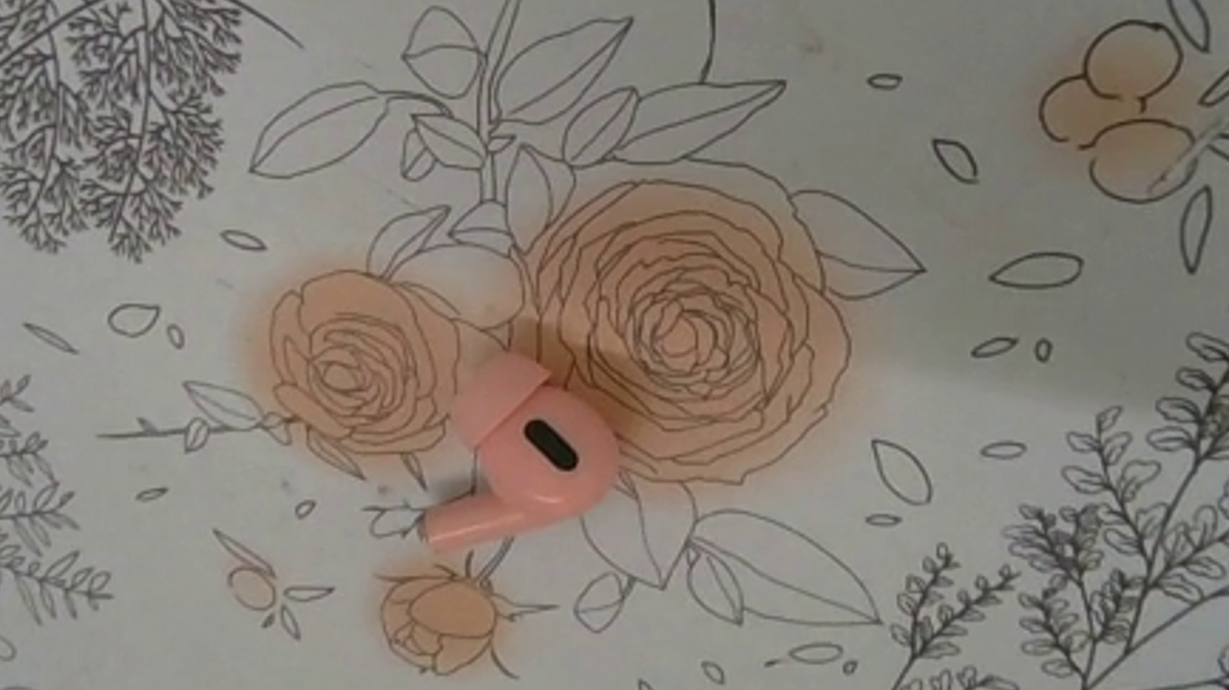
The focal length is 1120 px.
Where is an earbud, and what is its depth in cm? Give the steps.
Location: (546, 450)
Edge pixels: (452, 418), (554, 520)
Span in pixels = sqrt((554 - 452)**2 + (520 - 418)**2) = 144 px
Actual span ~ 1.8 cm
Depth = focal length * actual span / span in pixels = 1120 * 1.8 / 144 = 14.0 cm
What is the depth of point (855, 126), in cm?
11.6
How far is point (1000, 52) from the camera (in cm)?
10.9
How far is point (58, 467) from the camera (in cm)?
16.8
